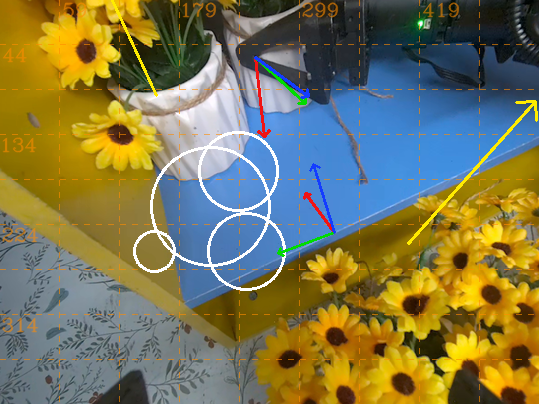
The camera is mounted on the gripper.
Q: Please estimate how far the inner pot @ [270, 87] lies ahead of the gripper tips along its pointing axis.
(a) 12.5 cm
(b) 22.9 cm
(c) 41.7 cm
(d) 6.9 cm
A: b
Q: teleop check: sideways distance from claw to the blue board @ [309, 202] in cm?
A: 1.0 cm to the right.
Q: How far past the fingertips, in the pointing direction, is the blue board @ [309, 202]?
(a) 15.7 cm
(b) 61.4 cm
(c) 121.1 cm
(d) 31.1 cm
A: a
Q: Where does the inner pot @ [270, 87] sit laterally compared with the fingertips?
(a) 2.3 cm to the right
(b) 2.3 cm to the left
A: b
